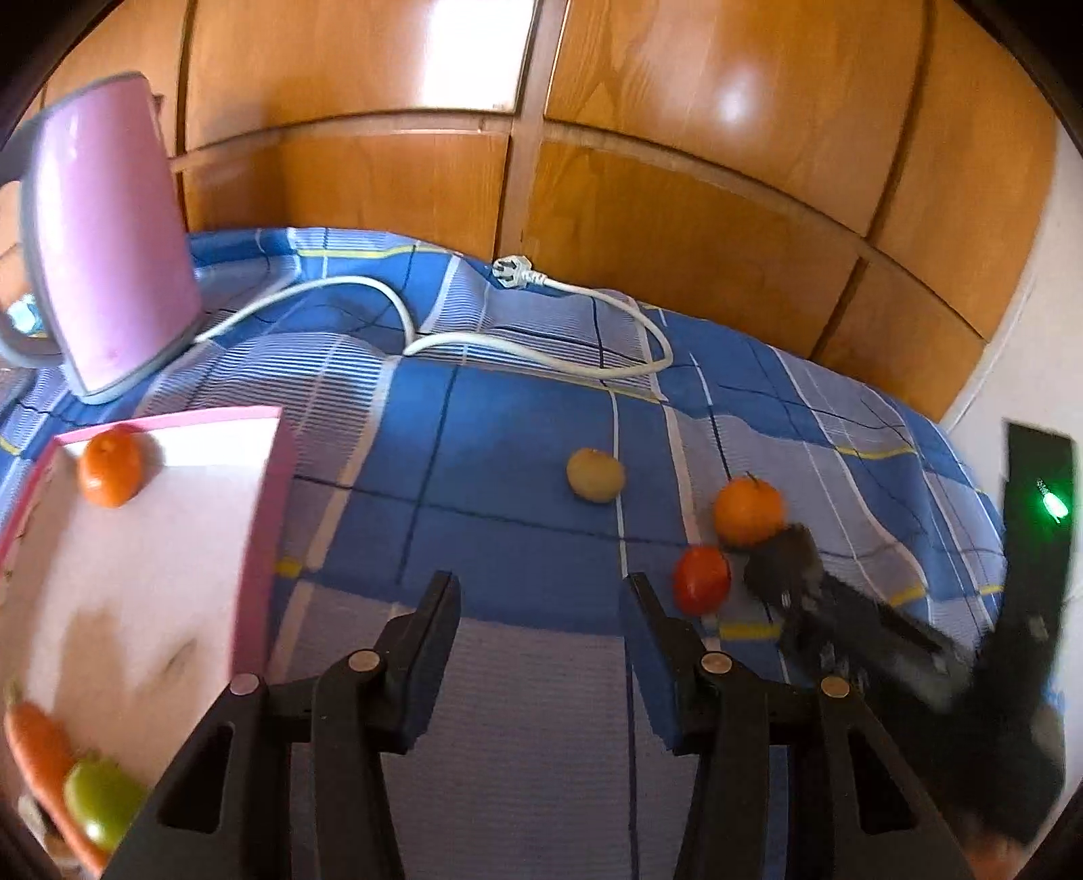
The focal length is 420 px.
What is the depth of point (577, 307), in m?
0.320
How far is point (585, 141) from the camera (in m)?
0.276
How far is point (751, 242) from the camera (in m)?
0.332
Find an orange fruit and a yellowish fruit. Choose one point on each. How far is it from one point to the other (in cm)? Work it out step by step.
Orange fruit: at (750, 508), depth: about 18.7 cm
Yellowish fruit: at (595, 474), depth: about 19.8 cm
Offset in the image plane: about 7.9 cm
Depth offset = 19.8 - 18.7 = 1.1 cm
Total distance = sqrt(offset in the image plane^2 + depth offset^2) = sqrt(7.9^2 + 1.1^2) = 8.0 cm
